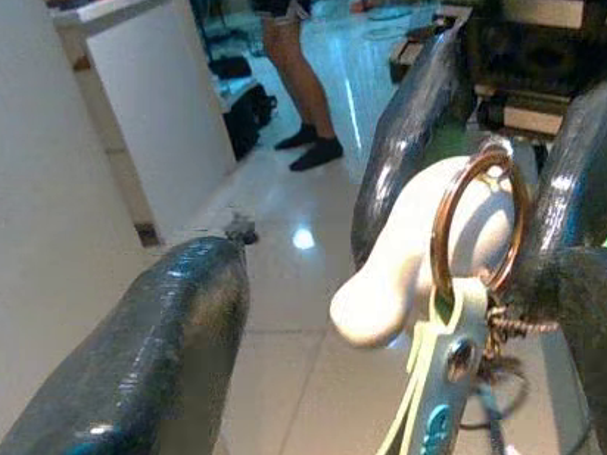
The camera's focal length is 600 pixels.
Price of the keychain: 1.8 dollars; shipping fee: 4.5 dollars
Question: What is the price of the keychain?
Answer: The keychain costs 1.8 dollars.

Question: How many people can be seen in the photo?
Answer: One person, only partly in view

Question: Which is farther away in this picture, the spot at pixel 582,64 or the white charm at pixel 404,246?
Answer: spot at pixel 582,64

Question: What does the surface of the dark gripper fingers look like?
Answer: It is glossy and wrinkled, like dark plastic wrap or tape.

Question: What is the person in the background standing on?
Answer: The shiny tiled floor

